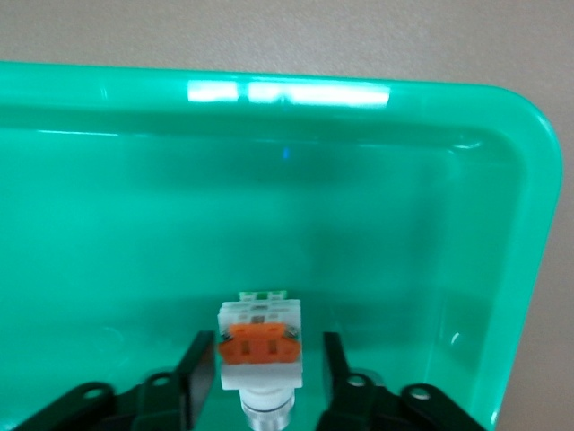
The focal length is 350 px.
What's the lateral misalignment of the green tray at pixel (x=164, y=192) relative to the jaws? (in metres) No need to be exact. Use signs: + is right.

-0.05

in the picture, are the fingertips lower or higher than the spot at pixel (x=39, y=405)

higher

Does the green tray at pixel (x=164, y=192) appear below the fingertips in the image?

no

